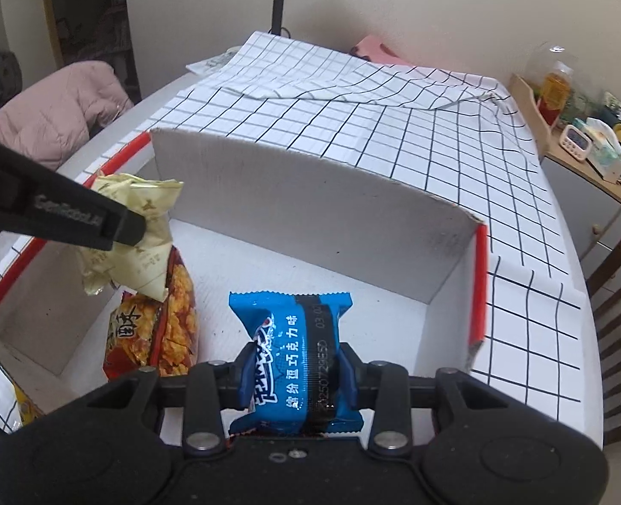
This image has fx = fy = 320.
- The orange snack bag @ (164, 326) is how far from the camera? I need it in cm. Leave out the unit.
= 16.9
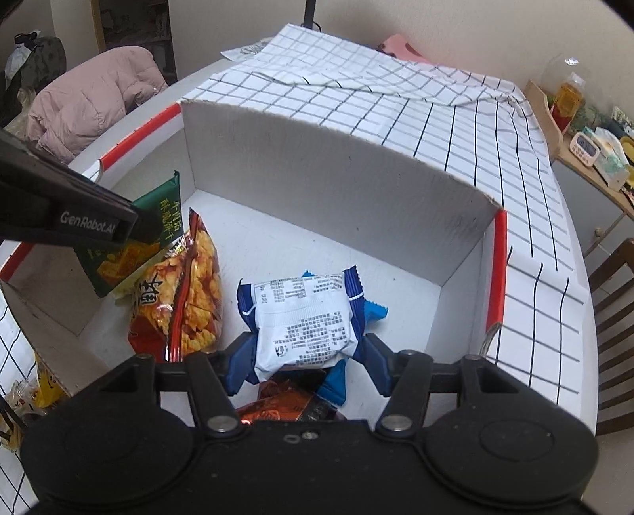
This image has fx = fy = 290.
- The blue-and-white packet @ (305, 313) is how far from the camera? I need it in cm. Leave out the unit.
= 14.8
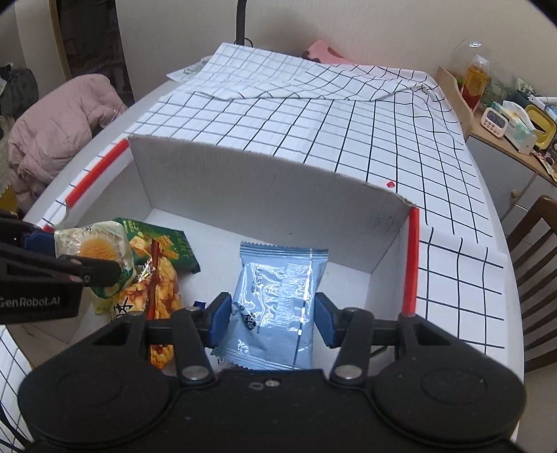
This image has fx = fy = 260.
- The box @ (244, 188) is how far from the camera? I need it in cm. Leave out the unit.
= 23.0
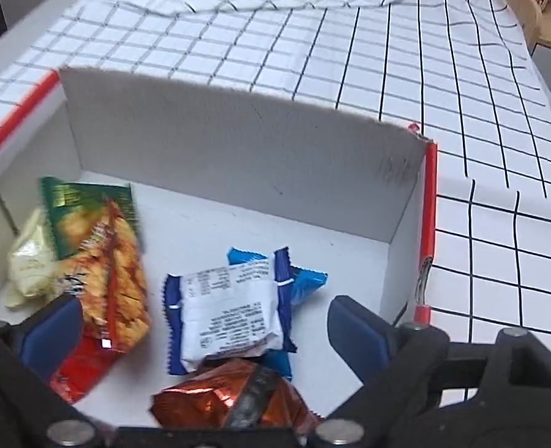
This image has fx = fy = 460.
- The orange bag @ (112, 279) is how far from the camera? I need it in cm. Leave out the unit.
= 24.0
